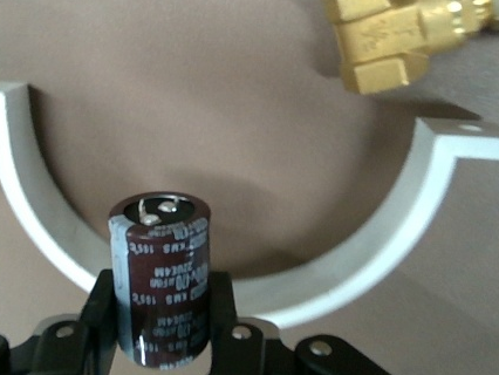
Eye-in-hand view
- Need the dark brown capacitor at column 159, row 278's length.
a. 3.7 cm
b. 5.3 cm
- b. 5.3 cm
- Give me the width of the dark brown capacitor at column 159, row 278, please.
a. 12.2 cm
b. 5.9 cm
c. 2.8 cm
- c. 2.8 cm
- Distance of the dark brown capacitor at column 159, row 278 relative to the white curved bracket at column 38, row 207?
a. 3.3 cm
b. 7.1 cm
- b. 7.1 cm
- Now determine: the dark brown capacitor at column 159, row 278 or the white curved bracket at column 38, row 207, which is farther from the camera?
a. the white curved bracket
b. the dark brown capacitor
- a. the white curved bracket
